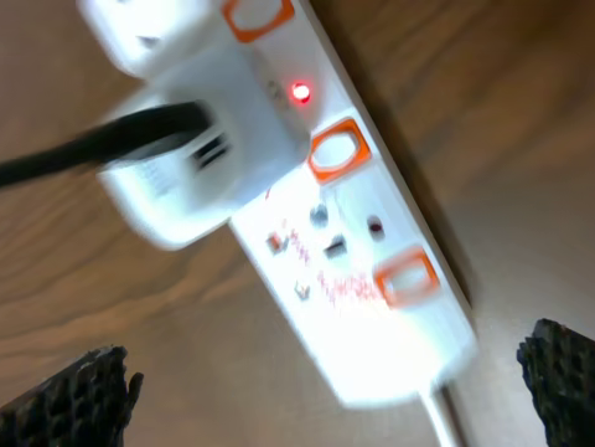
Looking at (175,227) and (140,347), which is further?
(140,347)

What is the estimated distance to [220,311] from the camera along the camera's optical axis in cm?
21.8

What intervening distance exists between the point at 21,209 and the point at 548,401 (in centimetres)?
27.3

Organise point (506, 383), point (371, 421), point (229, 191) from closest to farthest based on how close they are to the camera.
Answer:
point (229, 191)
point (506, 383)
point (371, 421)

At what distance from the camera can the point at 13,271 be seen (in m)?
0.266

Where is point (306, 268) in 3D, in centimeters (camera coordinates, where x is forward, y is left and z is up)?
(16.1, -0.4, -1.8)

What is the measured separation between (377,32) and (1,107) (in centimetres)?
20.3

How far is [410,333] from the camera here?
0.157m

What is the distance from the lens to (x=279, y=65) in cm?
13.7

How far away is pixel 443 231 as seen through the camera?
0.537 ft

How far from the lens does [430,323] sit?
0.155 m

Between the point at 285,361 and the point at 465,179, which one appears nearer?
the point at 465,179

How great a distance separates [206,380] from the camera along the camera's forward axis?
24.1 centimetres

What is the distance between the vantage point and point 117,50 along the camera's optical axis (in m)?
0.150

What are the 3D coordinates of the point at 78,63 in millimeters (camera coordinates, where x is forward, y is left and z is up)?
(194, 104, 76)

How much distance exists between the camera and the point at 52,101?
20.6 cm

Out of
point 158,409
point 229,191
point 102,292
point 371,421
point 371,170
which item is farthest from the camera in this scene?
point 158,409

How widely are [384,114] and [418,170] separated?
26mm

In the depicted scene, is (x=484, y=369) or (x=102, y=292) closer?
(x=484, y=369)

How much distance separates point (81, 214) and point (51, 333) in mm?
104

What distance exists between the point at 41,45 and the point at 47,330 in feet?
0.600

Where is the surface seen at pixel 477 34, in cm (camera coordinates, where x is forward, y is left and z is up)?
(13.7, -6.3, 6.6)

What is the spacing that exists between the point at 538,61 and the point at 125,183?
145 millimetres
